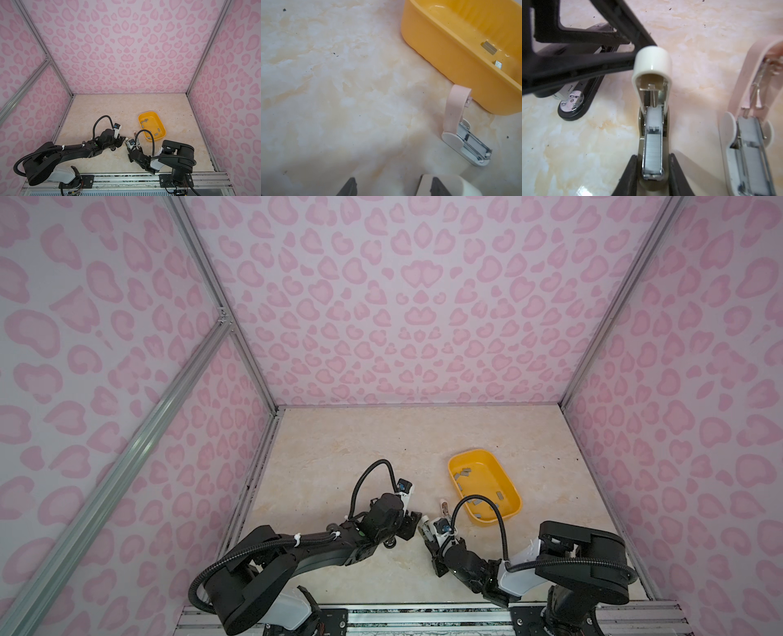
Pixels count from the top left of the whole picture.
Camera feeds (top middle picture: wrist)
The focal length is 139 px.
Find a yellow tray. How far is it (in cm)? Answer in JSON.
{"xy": [436, 44], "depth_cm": 18.5}
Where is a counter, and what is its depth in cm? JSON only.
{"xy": [307, 89], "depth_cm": 16.9}
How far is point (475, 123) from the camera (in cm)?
19.9
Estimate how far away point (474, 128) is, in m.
0.20
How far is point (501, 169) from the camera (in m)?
0.18
